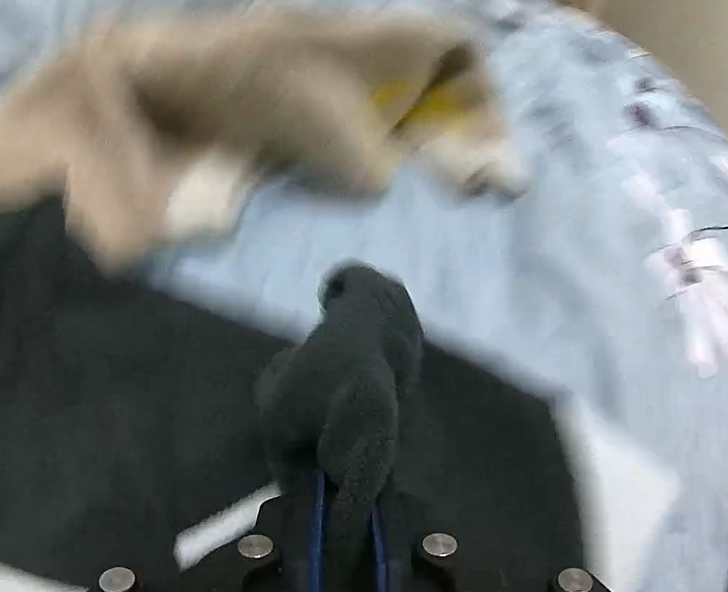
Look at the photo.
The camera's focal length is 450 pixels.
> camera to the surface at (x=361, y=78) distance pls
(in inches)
11 in
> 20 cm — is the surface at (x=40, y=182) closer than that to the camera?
No
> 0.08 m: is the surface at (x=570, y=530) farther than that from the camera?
Yes
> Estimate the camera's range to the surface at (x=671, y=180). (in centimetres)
39 cm
